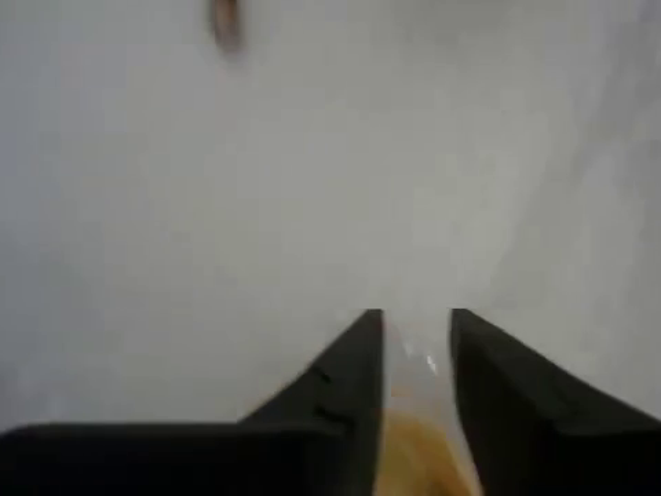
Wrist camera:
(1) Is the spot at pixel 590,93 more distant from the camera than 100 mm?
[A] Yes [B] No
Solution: [A] Yes
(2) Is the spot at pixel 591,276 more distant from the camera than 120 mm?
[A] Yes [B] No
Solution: [A] Yes
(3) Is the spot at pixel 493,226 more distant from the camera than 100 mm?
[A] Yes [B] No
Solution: [A] Yes
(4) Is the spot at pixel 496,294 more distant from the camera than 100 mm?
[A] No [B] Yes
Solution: [B] Yes
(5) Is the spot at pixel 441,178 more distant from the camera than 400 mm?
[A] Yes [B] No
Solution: [B] No
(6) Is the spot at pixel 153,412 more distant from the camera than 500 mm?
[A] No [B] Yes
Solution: [A] No
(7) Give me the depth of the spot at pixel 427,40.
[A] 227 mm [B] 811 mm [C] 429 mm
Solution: [A] 227 mm
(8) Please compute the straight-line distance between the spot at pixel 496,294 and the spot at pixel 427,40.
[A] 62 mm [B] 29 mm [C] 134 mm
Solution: [C] 134 mm
